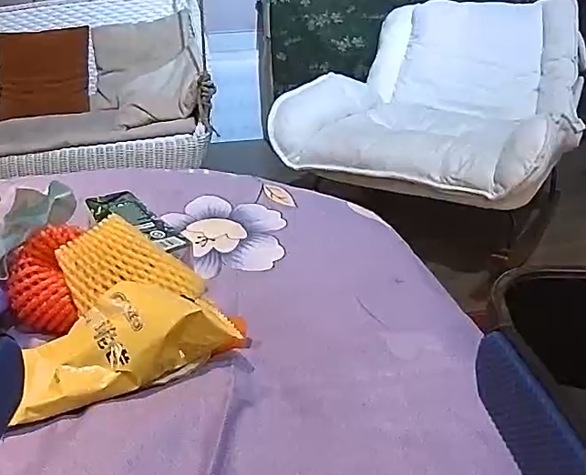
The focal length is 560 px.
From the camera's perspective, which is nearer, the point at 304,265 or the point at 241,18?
the point at 304,265

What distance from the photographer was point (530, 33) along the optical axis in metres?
1.767

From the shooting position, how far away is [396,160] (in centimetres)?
134.1

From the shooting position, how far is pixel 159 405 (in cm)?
29.8

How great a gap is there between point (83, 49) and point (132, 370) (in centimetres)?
183.1

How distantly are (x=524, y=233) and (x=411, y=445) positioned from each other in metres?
1.524

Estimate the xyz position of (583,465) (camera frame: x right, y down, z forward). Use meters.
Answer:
(0.043, 0.034, 0.070)

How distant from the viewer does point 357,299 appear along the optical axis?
0.407 m

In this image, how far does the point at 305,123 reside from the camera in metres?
1.470

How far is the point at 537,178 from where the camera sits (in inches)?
46.71

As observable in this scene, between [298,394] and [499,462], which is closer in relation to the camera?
[499,462]

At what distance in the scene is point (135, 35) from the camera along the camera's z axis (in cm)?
185.2

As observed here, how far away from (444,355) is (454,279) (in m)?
1.112

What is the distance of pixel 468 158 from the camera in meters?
1.264

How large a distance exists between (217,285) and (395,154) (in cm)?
98.7

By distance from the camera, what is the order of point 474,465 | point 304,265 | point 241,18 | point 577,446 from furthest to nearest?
point 241,18 > point 304,265 > point 474,465 > point 577,446

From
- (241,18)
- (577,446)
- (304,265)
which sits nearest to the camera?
(577,446)

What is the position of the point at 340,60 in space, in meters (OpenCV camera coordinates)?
(0.209, -0.753, 2.315)

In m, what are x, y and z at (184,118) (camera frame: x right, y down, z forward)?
(-0.309, -0.338, 1.560)

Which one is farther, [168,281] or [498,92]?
[498,92]

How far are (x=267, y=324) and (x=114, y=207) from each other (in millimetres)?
184

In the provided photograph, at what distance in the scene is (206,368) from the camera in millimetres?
334

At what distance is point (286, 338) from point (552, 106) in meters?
1.588
